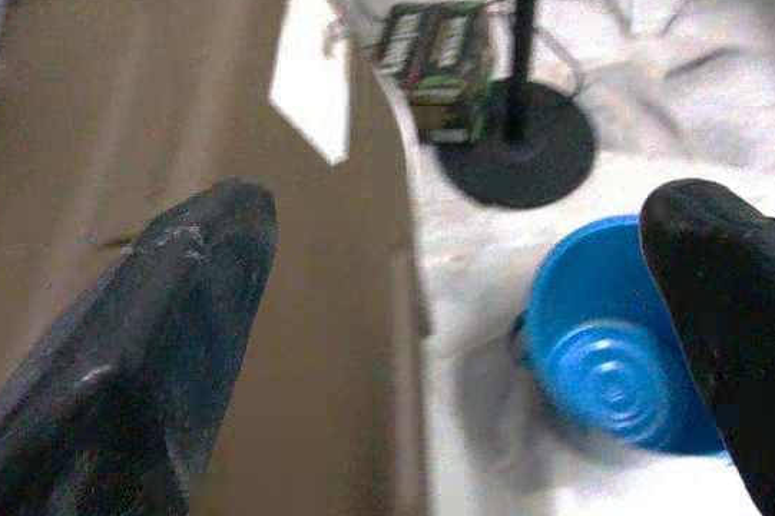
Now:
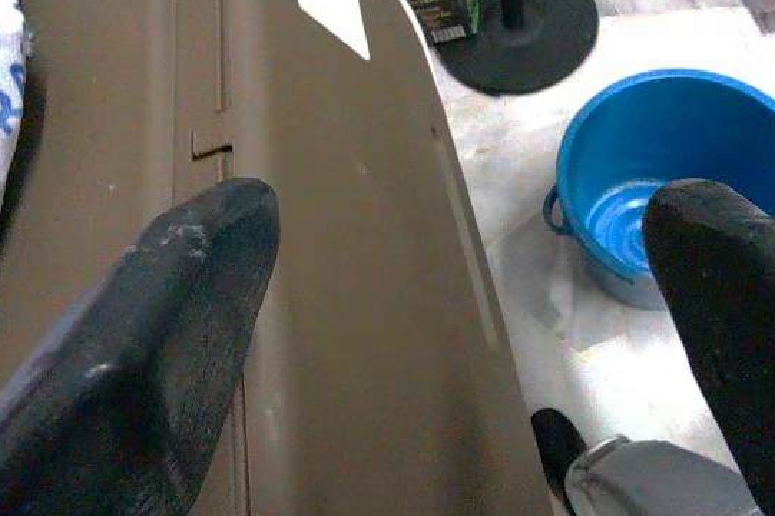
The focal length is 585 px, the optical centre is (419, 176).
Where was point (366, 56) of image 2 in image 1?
[337, 158]
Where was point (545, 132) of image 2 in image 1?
[525, 252]
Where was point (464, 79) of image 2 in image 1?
[456, 182]
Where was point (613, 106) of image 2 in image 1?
[596, 242]
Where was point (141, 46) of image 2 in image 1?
[103, 103]
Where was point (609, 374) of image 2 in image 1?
out of view
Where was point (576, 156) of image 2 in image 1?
[550, 285]
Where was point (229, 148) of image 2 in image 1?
hidden
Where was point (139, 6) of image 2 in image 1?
[116, 62]
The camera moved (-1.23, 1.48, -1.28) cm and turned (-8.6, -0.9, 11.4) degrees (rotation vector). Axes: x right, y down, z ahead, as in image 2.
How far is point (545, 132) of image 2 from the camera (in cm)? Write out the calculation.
Match in image 1: (525, 252)
Lens distortion: small
With the camera's turn undone = (525, 252) rotated by (8.6, 0.9, -11.4) degrees = (538, 141)
Parallax in y = 141 − 132 = 9 px, too small to triangulate
Estimated depth ≈ 93.2 cm
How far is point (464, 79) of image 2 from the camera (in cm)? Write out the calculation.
Match in image 1: (456, 182)
Lens distortion: small
With the camera's turn undone = (456, 182) rotated by (8.6, 0.9, -11.4) degrees = (457, 86)
Parallax in x = 457 − 464 = -7 px, too small to triangulate
Estimated depth ≈ 98.7 cm
